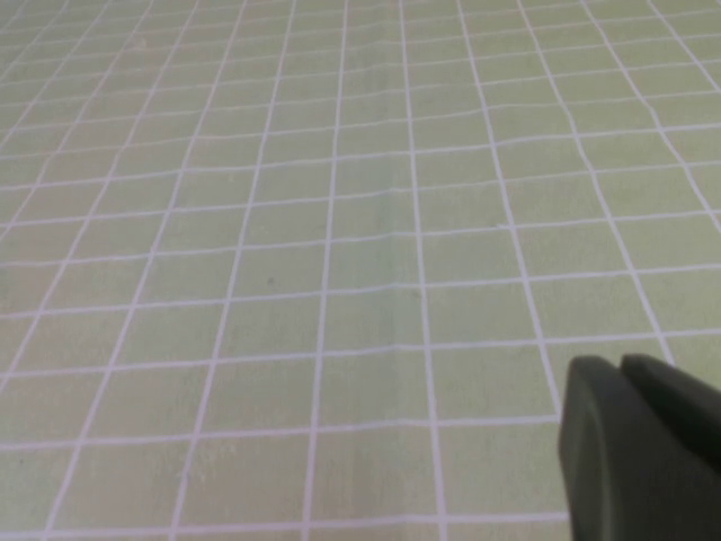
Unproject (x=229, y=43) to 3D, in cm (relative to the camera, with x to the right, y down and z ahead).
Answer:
(-10.7, -20.0, 56.8)

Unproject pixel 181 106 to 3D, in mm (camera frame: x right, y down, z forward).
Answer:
(-127, -129, 494)

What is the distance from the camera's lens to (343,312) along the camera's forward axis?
1.052 feet

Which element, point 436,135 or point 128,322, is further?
point 436,135

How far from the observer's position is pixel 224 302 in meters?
0.336

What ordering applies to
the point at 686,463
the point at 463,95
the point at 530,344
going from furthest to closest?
1. the point at 463,95
2. the point at 530,344
3. the point at 686,463

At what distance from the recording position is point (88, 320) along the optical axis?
0.338m

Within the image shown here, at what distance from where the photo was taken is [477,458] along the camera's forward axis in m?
0.256

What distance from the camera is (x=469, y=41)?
0.517 m

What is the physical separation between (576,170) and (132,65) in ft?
1.211

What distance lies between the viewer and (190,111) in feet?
1.602

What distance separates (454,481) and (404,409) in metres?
0.037

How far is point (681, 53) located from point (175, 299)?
36.9cm

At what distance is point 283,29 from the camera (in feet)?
1.892

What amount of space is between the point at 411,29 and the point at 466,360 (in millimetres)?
346

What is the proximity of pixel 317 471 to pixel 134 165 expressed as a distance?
26.8 cm

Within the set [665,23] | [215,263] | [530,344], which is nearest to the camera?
[530,344]

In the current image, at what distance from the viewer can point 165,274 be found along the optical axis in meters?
0.357

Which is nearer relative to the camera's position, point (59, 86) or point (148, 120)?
point (148, 120)

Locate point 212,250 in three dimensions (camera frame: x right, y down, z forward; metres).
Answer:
(-0.078, -0.018, 0.367)

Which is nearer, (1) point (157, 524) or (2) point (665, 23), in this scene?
(1) point (157, 524)

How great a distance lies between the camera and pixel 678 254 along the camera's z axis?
323mm

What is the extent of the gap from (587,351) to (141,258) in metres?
0.232
